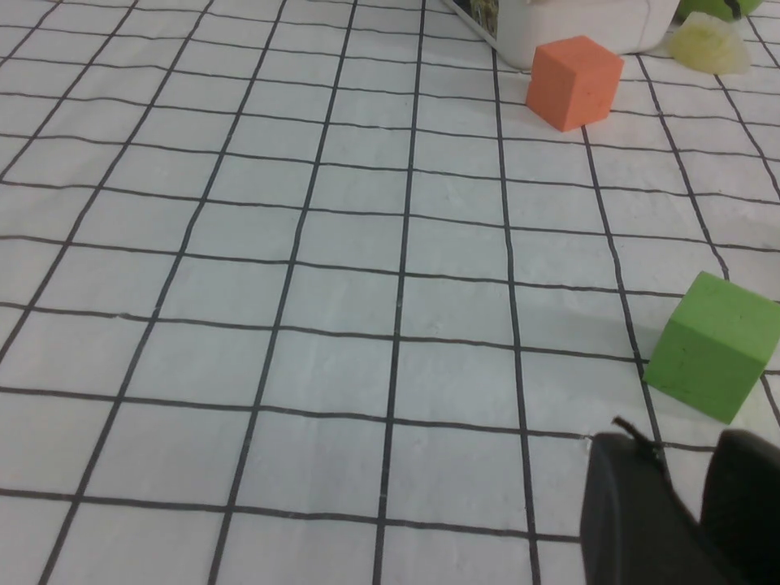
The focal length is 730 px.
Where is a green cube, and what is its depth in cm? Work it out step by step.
Pixel: (723, 330)
Opposite edges: (686, 404), (744, 289)
Apparent size = √((744 - 686)² + (404 - 289)²) = 129 px
Actual size ≈ 4.7 cm
Distance = focal length · actual size / apparent size = 730 · 4.7 / 129 = 26.6 cm
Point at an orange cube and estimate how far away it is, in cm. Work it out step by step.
Pixel: (575, 71)
Opposite edges: (561, 130), (584, 37)
Apparent size = √((584 - 561)² + (130 - 37)²) = 96 px
Actual size ≈ 5.4 cm
Distance = focal length · actual size / apparent size = 730 · 5.4 / 96 = 41.1 cm
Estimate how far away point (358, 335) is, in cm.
28.8
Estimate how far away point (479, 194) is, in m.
0.362
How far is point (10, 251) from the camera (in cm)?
30.8
